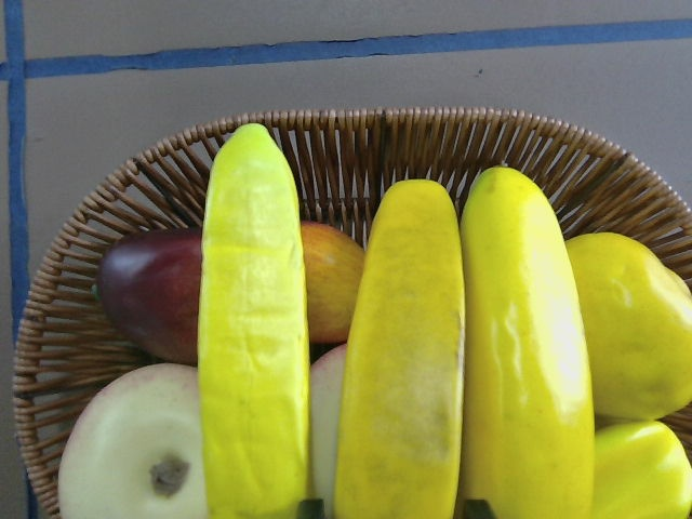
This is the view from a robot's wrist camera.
For my depth test, please say which of the spot at (203, 344) and the spot at (122, 50) is the farther object.
[A] the spot at (122, 50)
[B] the spot at (203, 344)
[A]
For my depth test, please say which of the spot at (221, 278) and the spot at (194, 112) is the farther object.
[A] the spot at (194, 112)
[B] the spot at (221, 278)
[A]
For my depth test, please say which of the spot at (510, 486) and the spot at (633, 316) is the farther object.
[A] the spot at (633, 316)
[B] the spot at (510, 486)
[A]
How far away does the spot at (123, 386) sit from the point where this was shot?
[A] 3.5 inches
[B] 16.3 inches
[C] 7.6 inches
[D] 35.0 inches
[C]
